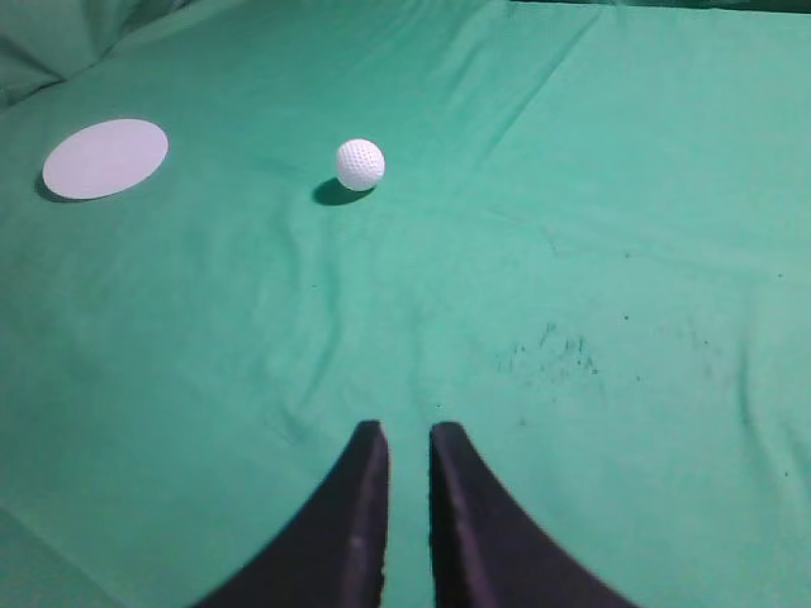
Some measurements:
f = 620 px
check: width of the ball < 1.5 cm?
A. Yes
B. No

B. No

